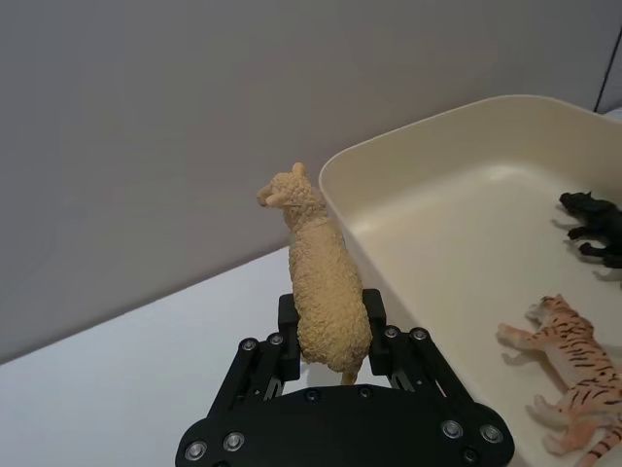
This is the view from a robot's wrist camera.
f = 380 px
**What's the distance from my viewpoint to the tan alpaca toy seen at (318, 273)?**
It's about 15.9 centimeters away.

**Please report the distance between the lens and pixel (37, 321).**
Looks like 31.3 centimeters.

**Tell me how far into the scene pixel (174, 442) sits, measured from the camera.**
Approximately 25.3 centimeters.

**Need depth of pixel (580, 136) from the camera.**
Close to 34.1 centimeters.

